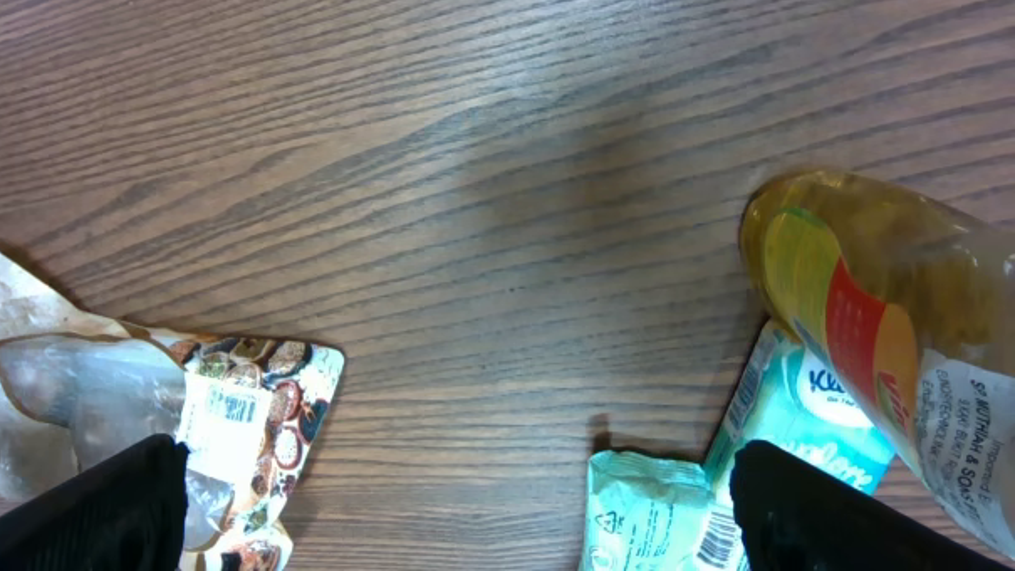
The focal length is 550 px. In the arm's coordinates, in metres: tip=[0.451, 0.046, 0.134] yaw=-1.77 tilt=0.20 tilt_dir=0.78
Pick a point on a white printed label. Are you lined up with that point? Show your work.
White printed label: pixel (227, 408)
Going straight down, the gripper lands at: (531, 249)
Gap right in the image ≈ -0.135 m
Gap up in the image ≈ -0.077 m
Image right, in the arm's axes = (cos(yaw), sin(yaw)) = (cos(-1.77), sin(-1.77)) = (-0.198, -0.980)
Image up, in the arm's axes = (-sin(yaw), cos(yaw)) = (0.980, -0.198)
Move = gap right * image right + gap up * image up = -0.135 * (-0.198, -0.980) + (-0.077) * (0.980, -0.198) = (-0.049, 0.148) m
New position = tip + move = (0.451, 0.046) + (-0.049, 0.148) = (0.402, 0.194) m
Length of the move = sqrt((-0.049)^2 + 0.148^2) = 0.156 m
Lined up (within 0.02 m)? 0.156 >= 0.02, so no
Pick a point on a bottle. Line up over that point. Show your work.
Bottle: pixel (883, 271)
Going straight down, the gripper lands at: (531, 249)
Gap right in the image ≈ 0.081 m
Gap up in the image ≈ 0.027 m, ignoring height (the point only appears below the landing spot because of the viewpoint)
Image right, in the arm's axes = (cos(yaw), sin(yaw)) = (cos(-1.77), sin(-1.77)) = (-0.198, -0.980)
Image up, in the arm's axes = (-sin(yaw), cos(yaw)) = (0.980, -0.198)
Move = gap right * image right + gap up * image up = 0.081 * (-0.198, -0.980) + 0.027 * (0.980, -0.198) = (0.010, -0.085) m
New position = tip + move = (0.451, 0.046) + (0.010, -0.085) = (0.461, -0.039) m
Length of the move = sqrt(0.010^2 + (-0.085)^2) = 0.086 m
Already lined up (within 0.02 m)? 0.086 >= 0.02, so no
